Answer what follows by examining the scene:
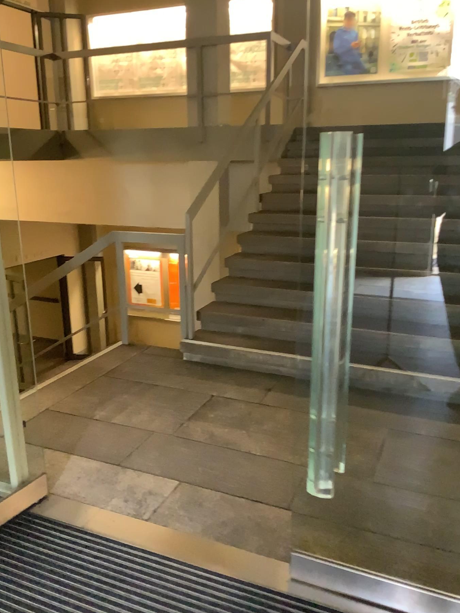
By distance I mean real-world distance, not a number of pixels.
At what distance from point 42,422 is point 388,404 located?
2071 mm

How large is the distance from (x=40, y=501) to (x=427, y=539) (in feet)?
5.37

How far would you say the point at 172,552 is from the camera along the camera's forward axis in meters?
2.08

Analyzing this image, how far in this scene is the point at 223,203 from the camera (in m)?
4.79

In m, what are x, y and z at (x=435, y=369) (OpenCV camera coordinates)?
(1.33, 0.41, 3.51)

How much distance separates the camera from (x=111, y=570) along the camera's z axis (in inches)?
78.6

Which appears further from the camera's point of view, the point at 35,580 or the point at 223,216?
the point at 223,216

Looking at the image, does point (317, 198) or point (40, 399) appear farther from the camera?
point (40, 399)

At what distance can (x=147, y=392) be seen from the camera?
11.6ft

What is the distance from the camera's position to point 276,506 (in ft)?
7.80

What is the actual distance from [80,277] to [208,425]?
1.94 m

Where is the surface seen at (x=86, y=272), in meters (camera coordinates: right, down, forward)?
(-1.18, -0.28, 4.40)

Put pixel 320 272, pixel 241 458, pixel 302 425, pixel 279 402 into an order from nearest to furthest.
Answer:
1. pixel 320 272
2. pixel 241 458
3. pixel 302 425
4. pixel 279 402

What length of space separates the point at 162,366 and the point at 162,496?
1.63m

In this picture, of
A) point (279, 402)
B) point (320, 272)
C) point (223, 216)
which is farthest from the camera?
point (223, 216)

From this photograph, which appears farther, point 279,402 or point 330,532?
point 279,402

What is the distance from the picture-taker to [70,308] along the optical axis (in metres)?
4.48

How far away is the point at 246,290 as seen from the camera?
444 centimetres

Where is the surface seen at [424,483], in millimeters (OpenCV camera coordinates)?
(913, 831, 2546)

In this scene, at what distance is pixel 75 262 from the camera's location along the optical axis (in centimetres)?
437

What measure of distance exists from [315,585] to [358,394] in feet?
5.57

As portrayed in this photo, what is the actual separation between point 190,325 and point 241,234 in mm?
1274

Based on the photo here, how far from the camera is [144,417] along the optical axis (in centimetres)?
319
